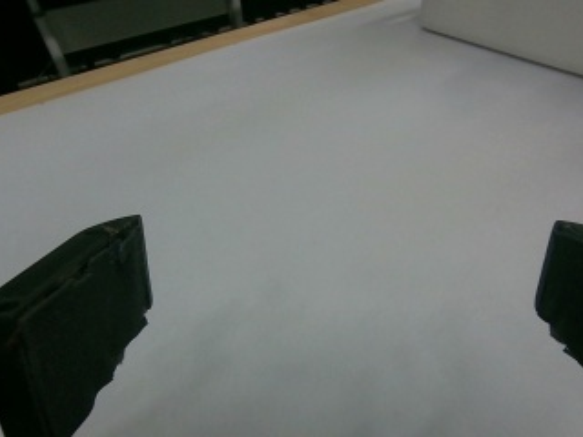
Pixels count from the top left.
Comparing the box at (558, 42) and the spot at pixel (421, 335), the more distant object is the box at (558, 42).
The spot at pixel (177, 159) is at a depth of 27.9 cm.
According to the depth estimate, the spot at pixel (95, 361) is 7.2 cm from the camera.
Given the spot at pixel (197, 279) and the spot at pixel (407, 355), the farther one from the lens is the spot at pixel (197, 279).
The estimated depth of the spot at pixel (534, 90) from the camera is 32.7 cm.
